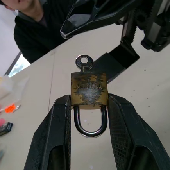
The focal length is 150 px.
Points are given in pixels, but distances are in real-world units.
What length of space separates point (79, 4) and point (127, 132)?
0.07 meters

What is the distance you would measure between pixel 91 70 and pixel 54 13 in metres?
0.78

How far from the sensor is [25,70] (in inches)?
29.11

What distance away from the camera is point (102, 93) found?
0.324ft

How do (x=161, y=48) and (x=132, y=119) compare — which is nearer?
(x=132, y=119)

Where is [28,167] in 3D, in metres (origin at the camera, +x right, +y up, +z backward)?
(-0.020, -0.029, -0.052)

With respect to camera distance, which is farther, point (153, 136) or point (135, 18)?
point (135, 18)

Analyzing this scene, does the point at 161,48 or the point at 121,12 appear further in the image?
the point at 161,48

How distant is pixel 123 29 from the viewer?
146 mm

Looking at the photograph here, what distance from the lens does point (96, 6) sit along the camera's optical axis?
8.4 cm

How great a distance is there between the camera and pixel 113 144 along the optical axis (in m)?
0.09

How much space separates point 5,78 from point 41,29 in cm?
36.8

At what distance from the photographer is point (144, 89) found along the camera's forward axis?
26.5cm

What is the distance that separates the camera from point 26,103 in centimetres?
45.4

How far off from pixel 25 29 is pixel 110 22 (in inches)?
33.21

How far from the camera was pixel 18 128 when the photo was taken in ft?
1.24

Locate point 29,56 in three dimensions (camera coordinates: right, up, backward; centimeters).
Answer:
(-31.6, 15.9, -85.0)
